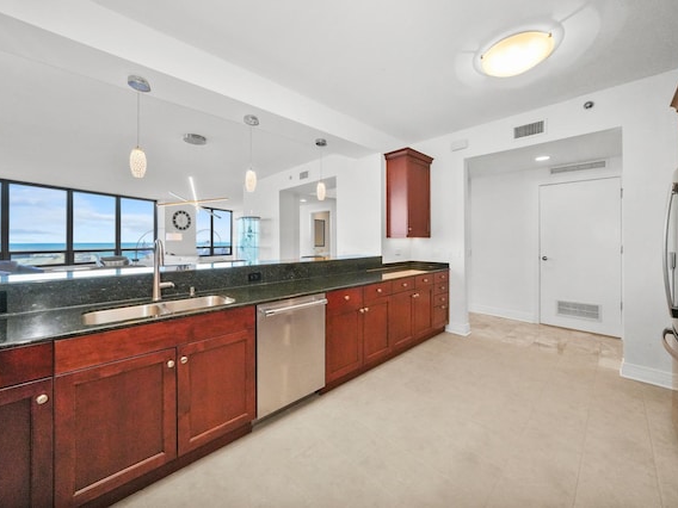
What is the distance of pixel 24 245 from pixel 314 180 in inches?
279

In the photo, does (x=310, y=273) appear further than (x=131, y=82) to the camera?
Yes

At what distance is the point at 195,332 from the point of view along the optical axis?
1.64 m

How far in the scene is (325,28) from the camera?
6.62 ft

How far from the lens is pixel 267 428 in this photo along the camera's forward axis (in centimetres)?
199

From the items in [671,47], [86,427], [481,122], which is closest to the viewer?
[86,427]

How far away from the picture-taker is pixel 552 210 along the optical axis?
166 inches

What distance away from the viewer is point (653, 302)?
8.19ft

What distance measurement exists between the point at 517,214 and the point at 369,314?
3.49 m

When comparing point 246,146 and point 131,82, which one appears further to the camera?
point 246,146

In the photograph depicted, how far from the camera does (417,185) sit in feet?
12.9

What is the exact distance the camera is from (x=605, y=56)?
2.24m

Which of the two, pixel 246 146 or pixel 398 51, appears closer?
pixel 398 51

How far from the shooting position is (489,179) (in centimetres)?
488

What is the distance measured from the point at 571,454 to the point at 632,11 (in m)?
2.90

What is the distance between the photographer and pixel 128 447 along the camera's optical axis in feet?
4.70

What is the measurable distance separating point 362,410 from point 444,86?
3.06 m

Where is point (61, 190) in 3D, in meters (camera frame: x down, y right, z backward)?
(-1.59, -6.87, -7.17)

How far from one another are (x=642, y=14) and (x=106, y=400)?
3956 millimetres

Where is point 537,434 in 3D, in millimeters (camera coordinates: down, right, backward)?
(1216, 1344, -1836)

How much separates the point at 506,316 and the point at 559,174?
2393 millimetres

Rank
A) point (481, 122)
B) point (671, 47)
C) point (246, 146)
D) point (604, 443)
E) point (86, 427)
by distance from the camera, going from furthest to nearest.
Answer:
point (246, 146)
point (481, 122)
point (671, 47)
point (604, 443)
point (86, 427)

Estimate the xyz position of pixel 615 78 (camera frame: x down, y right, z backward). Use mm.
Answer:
(-1652, 2599, -2530)
